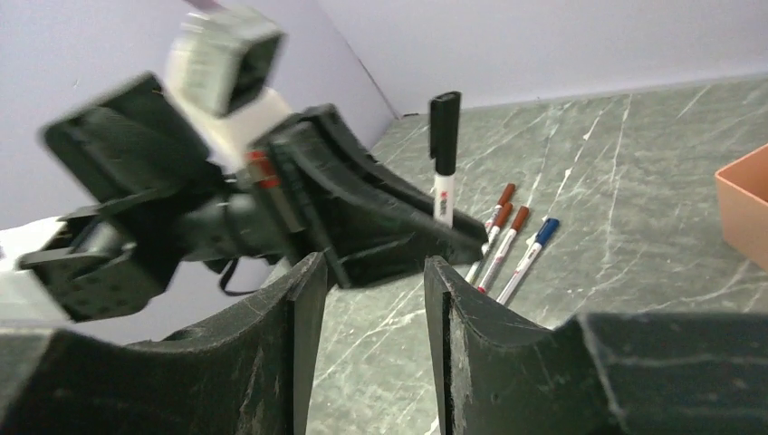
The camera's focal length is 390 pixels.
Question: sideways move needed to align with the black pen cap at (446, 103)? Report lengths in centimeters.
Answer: 3.1 cm to the right, roughly.

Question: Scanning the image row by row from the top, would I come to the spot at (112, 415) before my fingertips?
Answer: No.

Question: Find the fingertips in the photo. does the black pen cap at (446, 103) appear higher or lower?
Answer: In the photo, the black pen cap at (446, 103) appears higher than the fingertips.

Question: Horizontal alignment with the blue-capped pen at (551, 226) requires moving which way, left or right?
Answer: I'd say right.

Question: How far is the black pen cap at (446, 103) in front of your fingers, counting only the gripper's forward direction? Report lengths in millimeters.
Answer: Looks like 75 mm.

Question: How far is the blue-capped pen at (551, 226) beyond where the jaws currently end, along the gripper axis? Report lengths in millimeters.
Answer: About 222 mm.

